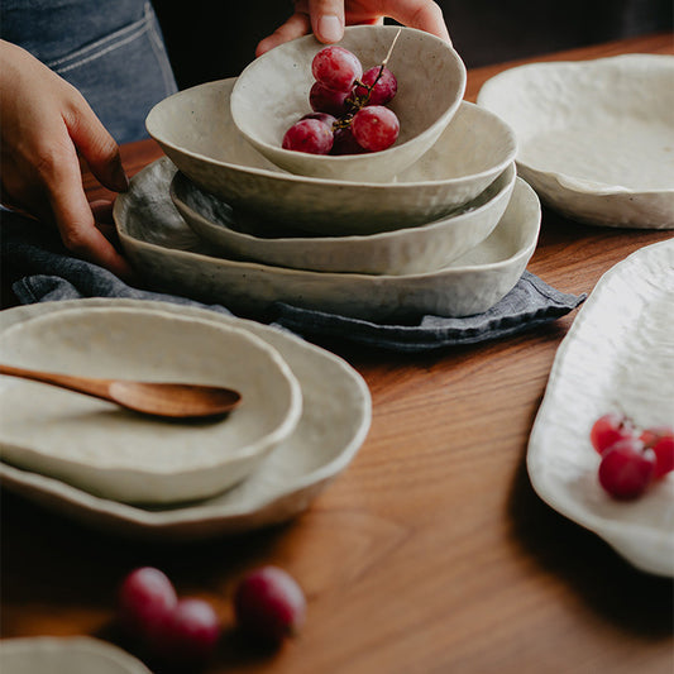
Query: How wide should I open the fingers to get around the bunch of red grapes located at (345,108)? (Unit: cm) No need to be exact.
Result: about 5 cm
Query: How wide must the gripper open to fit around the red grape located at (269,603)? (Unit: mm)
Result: about 24 mm
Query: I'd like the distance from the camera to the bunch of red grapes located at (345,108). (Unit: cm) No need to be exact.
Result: about 54 cm
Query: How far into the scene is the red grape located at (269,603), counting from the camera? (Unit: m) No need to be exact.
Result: about 0.36 m
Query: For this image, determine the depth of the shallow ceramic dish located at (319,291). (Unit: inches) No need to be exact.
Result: about 19 in
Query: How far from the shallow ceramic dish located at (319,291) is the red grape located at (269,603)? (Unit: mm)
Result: about 167 mm
